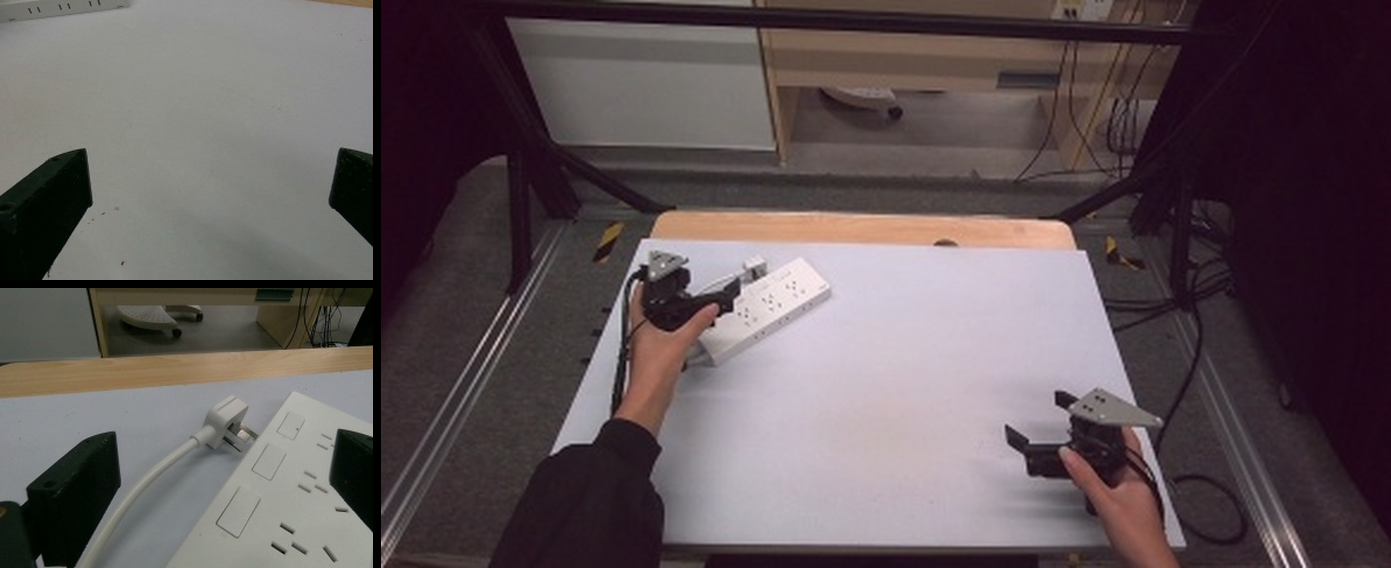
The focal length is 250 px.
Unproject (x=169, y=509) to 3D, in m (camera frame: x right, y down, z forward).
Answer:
(-0.011, 0.053, 0.166)

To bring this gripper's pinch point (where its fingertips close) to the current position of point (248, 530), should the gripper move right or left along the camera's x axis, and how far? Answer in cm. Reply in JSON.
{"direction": "right", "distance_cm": 1.8}

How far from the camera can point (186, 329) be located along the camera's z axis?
72.19 inches

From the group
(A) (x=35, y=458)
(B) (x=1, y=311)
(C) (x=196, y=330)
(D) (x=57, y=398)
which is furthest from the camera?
(C) (x=196, y=330)

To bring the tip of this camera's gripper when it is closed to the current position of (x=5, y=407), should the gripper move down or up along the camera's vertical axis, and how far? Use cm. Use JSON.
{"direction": "up", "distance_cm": 2.4}

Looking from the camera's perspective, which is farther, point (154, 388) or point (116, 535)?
point (154, 388)

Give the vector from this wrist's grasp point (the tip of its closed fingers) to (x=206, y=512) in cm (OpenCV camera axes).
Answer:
(-0.4, 4.0, 2.7)

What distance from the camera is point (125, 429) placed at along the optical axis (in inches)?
8.40

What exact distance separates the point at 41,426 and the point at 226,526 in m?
0.168

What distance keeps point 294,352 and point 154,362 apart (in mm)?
215

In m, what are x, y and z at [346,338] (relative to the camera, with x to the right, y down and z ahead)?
(1.092, -0.607, 1.657)

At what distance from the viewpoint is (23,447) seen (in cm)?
19.3

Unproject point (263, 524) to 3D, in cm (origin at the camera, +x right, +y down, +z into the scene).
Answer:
(4.3, 5.3, 13.6)

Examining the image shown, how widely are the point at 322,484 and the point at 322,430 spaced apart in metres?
0.053

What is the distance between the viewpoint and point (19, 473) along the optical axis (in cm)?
17.8

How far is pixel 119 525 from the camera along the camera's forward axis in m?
0.157

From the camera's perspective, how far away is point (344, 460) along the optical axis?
0.088 m

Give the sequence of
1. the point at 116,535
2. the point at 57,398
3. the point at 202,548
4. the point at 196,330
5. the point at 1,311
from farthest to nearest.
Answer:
the point at 196,330 > the point at 1,311 > the point at 57,398 > the point at 116,535 > the point at 202,548

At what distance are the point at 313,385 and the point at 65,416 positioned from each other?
259 millimetres

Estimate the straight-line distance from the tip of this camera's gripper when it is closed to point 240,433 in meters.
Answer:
0.082

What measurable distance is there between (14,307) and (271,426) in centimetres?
133.9

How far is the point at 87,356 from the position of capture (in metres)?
1.344

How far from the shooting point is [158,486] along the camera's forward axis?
7.00 inches

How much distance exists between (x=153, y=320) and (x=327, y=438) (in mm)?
1656

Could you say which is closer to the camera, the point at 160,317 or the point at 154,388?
the point at 154,388

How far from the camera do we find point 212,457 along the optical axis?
19.9 centimetres

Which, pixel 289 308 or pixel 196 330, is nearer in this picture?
pixel 289 308
